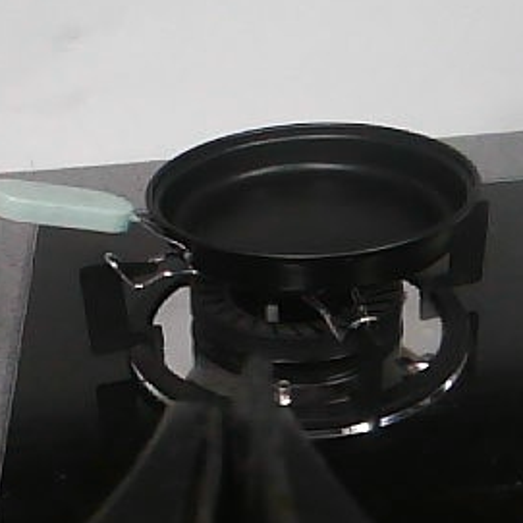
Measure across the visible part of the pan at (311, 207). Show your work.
Real size ≈ 19.8 cm
Opposite edges: (60, 226), (480, 195)
Apparent size = √((480 - 60)² + (226 - 195)²) = 421 px
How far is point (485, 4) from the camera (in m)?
0.72
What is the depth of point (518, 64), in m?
0.75
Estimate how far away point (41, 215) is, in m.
0.40
